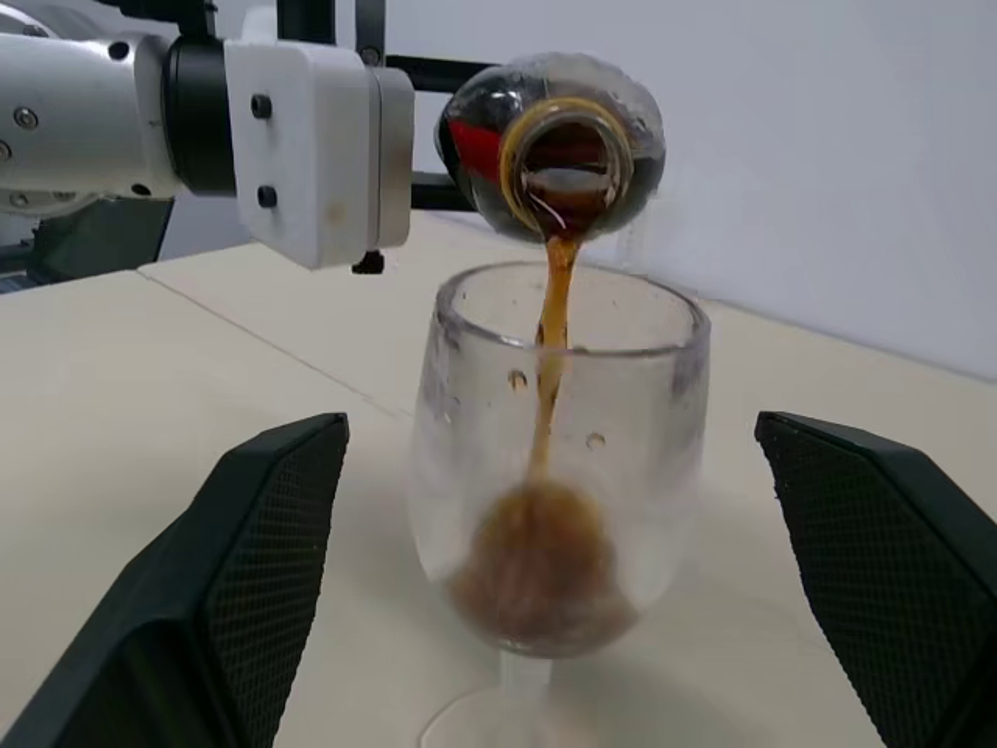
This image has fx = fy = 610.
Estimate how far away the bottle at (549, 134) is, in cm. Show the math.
Actual span ≈ 4.1 cm
Opposite edges: (547, 53), (553, 231)
Apparent span = √((553 − 547)² + (231 − 53)²) = 178 px
Depth = focal length × actual span / apparent span = 610 × 4.1 / 178 = 14.1 cm
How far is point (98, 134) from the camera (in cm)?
16.8
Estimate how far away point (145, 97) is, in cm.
16.8
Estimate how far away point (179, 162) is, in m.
0.181
